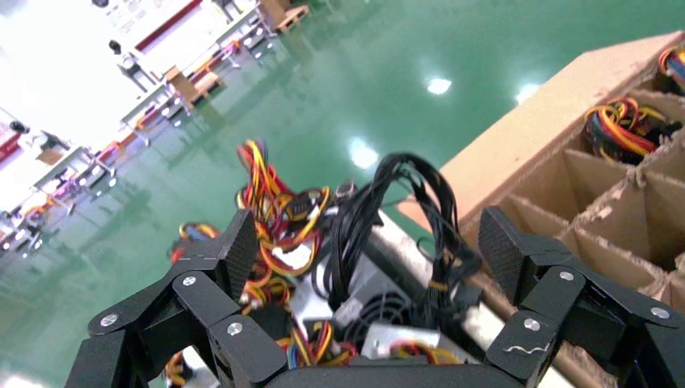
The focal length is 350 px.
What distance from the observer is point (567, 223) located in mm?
336

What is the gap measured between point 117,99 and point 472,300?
655.2 cm

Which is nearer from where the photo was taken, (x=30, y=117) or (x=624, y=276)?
(x=624, y=276)

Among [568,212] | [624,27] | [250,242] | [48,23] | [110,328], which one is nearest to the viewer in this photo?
[110,328]

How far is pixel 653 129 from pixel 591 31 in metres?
2.23

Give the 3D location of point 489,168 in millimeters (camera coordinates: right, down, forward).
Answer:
(183, -37, 441)

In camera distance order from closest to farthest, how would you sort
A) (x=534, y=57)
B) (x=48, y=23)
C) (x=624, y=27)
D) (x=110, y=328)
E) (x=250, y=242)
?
(x=110, y=328)
(x=250, y=242)
(x=624, y=27)
(x=534, y=57)
(x=48, y=23)

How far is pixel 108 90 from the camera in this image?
5.40 metres

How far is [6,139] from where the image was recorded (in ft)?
15.89

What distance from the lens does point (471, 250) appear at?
0.35 meters

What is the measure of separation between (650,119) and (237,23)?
6588mm

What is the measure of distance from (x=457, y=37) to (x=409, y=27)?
2.113ft

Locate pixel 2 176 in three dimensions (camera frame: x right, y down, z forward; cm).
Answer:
(-479.4, -29.6, 491.4)

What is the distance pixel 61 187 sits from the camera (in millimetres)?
5167

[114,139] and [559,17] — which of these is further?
[114,139]

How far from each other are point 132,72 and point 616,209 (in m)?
6.39

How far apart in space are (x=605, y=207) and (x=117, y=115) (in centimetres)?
657.6

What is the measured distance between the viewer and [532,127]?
45.3 cm

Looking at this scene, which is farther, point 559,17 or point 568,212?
point 559,17

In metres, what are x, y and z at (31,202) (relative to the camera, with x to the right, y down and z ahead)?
(-4.553, 0.071, 5.079)

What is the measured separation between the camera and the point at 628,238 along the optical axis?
0.36m

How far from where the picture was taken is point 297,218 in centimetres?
33.3

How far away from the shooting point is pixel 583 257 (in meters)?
0.34
